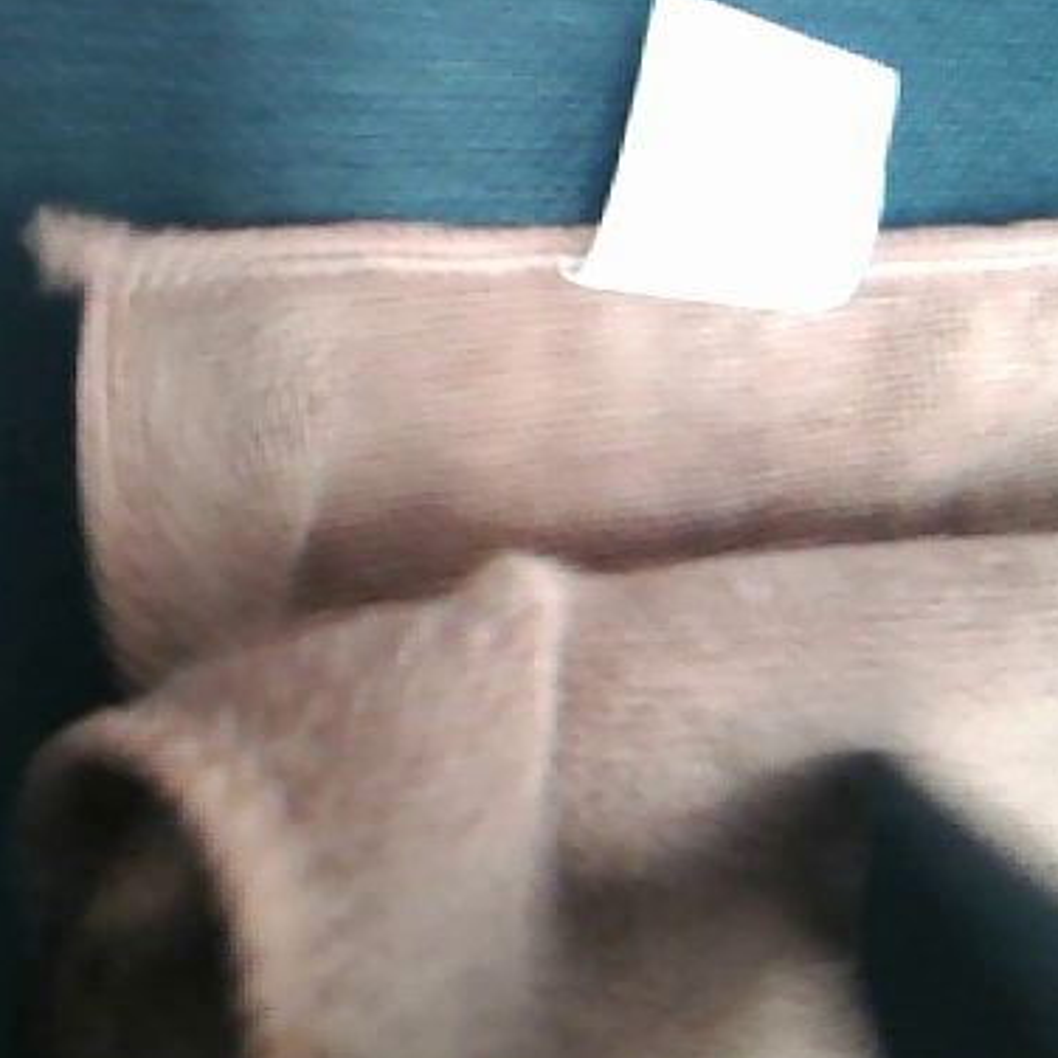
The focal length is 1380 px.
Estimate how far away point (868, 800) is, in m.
0.108
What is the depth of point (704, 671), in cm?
10.5
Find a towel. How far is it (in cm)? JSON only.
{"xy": [718, 612], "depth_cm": 11.0}
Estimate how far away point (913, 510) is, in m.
0.157
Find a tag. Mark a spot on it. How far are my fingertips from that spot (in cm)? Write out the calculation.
Where the fingertips would meet: pixel (483, 857), depth: about 12.1 cm
Tag: pixel (741, 147), depth: about 14.7 cm
Ahead = object depth - fingertip depth = 14.7 - 12.1 = 2.6 cm
Right of the fingertips: about 2.7 cm
Down from the fingertips: about -6.8 cm
Total distance = sqrt(ahead^2 + right^2 + down^2) = sqrt(2.6^2 + 2.7^2 + (-6.8)^2) = 7.8 cm
